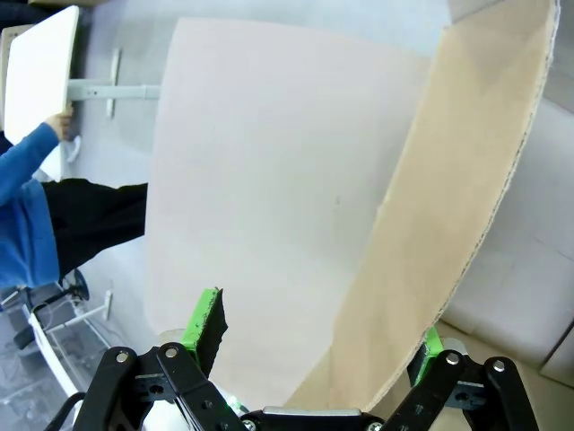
Operator: Can you tell if point 554,114 is more than 0.1 metres away from the camera?
Robot: Yes
Operator: whether point 489,365 is farther from the viewer than point 51,100
Robot: No
Operator: How far are point 275,250 and point 489,365 from each other, in m?
Robot: 0.331 metres
Operator: Which is nearest the camera out of point 275,250 and point 38,100?
Robot: Point 275,250
Operator: Estimate the camera's range to point 150,57. Answer in m.
Robot: 1.461 metres
